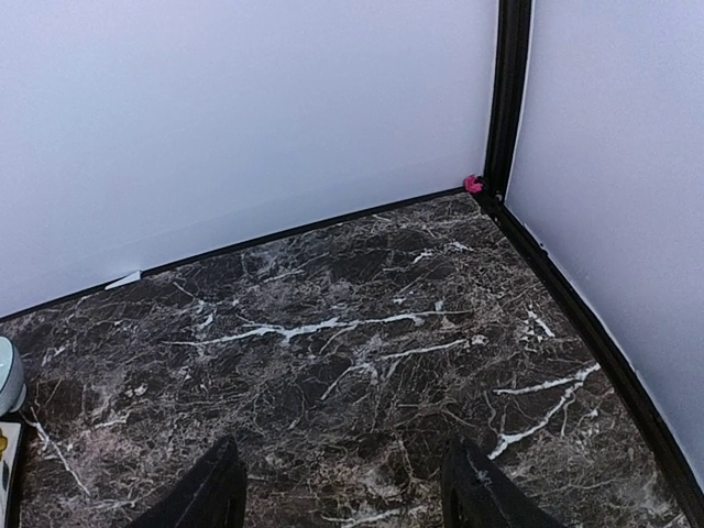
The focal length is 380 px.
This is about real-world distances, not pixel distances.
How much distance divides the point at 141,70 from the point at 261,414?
1.199 ft

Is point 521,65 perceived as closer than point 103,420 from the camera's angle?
No

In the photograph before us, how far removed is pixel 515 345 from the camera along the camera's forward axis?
33.5 cm

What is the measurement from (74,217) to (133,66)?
0.702 ft

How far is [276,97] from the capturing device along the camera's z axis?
0.389m

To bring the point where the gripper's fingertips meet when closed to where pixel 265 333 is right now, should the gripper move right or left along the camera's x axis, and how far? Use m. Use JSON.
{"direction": "left", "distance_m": 0.079}

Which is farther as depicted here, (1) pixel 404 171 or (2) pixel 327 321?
(1) pixel 404 171

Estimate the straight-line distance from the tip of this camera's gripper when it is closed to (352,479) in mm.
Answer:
214

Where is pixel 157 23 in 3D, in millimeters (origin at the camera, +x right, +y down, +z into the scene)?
(-185, -242, 294)

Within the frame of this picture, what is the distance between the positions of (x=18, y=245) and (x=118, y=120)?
25.3 centimetres

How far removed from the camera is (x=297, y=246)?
1.522 ft

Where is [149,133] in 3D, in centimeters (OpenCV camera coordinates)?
(-21.8, -14.8, 37.1)

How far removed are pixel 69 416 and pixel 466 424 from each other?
41.1 cm

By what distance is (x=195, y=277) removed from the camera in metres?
0.446

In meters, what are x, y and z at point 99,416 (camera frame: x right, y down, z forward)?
(-0.257, 0.160, 0.321)

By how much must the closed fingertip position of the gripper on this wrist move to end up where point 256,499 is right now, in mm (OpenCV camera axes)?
(-70, 141, 169)

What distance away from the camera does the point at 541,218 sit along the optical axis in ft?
1.535

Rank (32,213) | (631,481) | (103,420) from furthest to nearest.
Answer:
(32,213)
(103,420)
(631,481)

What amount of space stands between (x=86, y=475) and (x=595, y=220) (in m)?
0.612

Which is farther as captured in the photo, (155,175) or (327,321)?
(155,175)

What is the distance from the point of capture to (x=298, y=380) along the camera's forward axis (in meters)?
0.339

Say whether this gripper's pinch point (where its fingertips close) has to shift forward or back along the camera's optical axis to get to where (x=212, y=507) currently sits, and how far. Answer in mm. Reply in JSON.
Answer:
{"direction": "back", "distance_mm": 23}

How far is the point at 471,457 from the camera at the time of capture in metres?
0.077

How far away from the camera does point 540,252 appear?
18.18 inches

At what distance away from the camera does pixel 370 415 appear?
0.308 m

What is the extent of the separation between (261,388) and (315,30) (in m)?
0.368

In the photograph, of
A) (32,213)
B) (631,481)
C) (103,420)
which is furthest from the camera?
(32,213)
